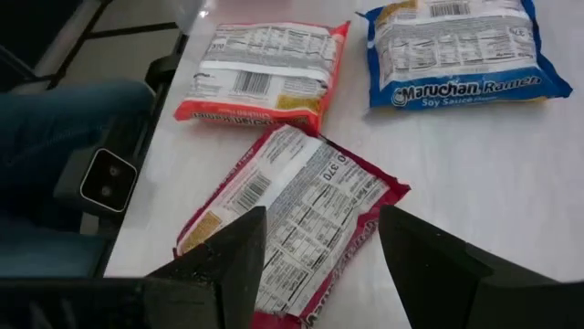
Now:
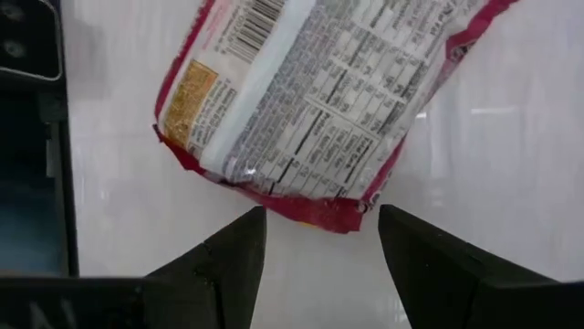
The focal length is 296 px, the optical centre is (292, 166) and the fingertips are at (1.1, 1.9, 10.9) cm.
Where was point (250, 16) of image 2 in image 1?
[247, 191]
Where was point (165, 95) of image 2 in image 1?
[187, 230]
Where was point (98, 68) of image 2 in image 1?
[149, 209]
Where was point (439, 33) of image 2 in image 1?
[348, 213]
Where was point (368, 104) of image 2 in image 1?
[306, 249]
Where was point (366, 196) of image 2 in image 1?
[303, 314]
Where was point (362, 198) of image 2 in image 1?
[300, 316]
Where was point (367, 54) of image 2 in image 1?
[308, 219]
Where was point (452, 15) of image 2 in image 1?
[357, 204]
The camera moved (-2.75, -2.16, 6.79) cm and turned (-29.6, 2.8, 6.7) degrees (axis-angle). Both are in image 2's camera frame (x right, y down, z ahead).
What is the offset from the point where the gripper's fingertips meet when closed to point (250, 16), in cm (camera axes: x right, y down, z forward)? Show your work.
In image 1: (247, 191)
Lens distortion: small
With the camera's turn undone = (247, 191) rotated by (29.6, -2.8, -6.7) degrees = (221, 36)
Parallax in x = 221 - 250 = -29 px
Pixels from centre = 221 - 292 = -71 px
Depth = (focal length * move right - pixels from centre * move ahead) / parallax = (296 * (-2.75) - (-71) * 6.79) / (-29) = (-814 - (-482.09)) / (-29) = -331.91 / (-29) = 11.4 cm
Right of the camera = (x - centre x) * depth / focal length = (250 - 292) * 11.4 / 296 = -1.6 cm
Down from the camera = (y - centre y) * depth / focal length = (16 - 166) * 11.4 / 296 = -5.8 cm
Offset = (right, down, depth) - fingertips = (-1.6, -5.8, 11.4) - (1.1, 1.9, 10.9) = (-2.7, -7.7, 0.5) cm
Is that point where the fingertips would close? no
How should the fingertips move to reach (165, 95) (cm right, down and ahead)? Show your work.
In image 1: (187, 230)
Lens distortion: small
With the camera's turn undone = (187, 230) rotated by (29.6, -2.8, -6.7) degrees = (168, 87)
Parallax in y = 87 - 95 = -8 px, too small to triangulate
Estimated depth ≈ 12.5 cm
Right of the camera = (x - centre x) * depth / focal length = (165 - 292) * 12.5 / 296 = -5.4 cm
Down from the camera = (y - centre y) * depth / focal length = (95 - 166) * 12.5 / 296 = -3.0 cm
Offset = (right, down, depth) - fingertips = (-5.4, -3.0, 12.5) - (1.1, 1.9, 10.9) = (-6.5, -4.9, 1.6) cm
Is that point where the fingertips would close? no
